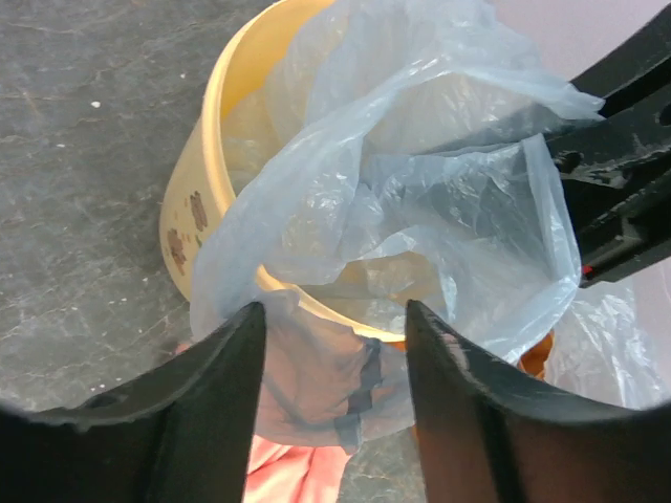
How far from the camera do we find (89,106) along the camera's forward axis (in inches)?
17.22

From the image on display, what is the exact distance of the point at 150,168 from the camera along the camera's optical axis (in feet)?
1.49

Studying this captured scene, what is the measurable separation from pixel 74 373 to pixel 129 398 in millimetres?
375

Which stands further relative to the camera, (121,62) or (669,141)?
(121,62)

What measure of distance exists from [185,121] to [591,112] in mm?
423

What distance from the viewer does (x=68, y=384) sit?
38.3 centimetres

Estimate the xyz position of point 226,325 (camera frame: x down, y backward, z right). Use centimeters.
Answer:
(1.9, -11.7, -2.8)

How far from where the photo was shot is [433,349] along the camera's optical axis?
100 millimetres

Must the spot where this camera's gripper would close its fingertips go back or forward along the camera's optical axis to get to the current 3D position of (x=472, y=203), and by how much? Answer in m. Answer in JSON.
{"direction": "forward", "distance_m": 0.024}

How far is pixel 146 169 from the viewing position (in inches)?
17.84

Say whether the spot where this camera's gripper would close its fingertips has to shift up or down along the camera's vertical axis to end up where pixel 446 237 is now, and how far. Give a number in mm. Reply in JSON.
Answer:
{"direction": "up", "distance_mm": 25}

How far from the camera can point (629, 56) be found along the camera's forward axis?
150 millimetres

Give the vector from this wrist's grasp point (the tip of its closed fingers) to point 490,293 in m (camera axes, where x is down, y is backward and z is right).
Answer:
(-0.003, -0.017, 0.058)

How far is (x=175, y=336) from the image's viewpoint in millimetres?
435

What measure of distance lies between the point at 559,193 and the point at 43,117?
443 mm

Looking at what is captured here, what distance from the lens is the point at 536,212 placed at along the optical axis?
16.3 centimetres

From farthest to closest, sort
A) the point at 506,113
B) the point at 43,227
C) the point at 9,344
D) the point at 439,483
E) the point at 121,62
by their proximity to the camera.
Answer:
the point at 121,62, the point at 43,227, the point at 9,344, the point at 506,113, the point at 439,483

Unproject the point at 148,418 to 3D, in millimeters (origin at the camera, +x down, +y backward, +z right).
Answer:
(22, -60, -25)

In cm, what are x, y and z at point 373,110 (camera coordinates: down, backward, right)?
(-4.2, -13.6, 1.2)

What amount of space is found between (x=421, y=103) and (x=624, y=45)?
2.79 inches

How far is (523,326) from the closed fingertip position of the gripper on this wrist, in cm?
6.4

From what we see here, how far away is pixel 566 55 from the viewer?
72.0cm

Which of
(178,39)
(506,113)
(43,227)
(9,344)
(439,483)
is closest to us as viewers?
(439,483)

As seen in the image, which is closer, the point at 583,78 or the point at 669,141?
the point at 669,141

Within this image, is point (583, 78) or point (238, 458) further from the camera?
point (583, 78)

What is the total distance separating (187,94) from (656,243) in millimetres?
462

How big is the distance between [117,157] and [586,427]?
0.48 m
